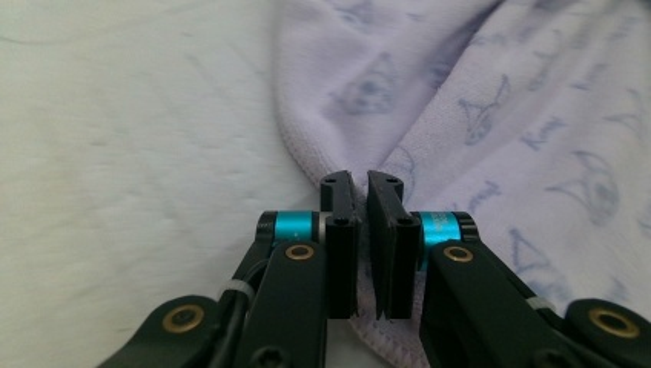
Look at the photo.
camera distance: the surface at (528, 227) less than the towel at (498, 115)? Yes
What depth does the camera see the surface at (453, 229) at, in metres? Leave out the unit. 0.080
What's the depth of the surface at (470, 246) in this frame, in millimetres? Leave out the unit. 72
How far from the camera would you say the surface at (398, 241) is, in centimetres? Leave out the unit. 7.4
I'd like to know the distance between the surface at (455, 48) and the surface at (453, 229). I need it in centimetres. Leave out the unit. 13.0
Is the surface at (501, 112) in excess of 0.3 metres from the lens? No
